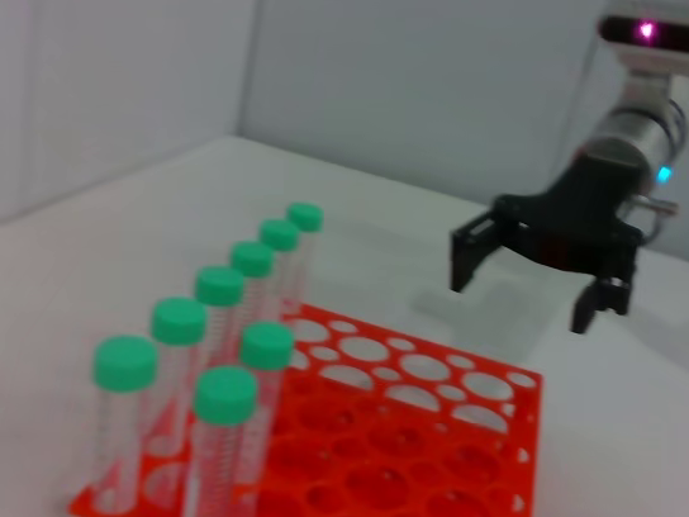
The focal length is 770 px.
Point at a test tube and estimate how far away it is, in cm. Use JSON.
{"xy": [124, 361], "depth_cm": 26.7}
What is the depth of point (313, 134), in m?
0.93
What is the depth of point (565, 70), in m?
0.85
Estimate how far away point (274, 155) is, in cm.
89.4
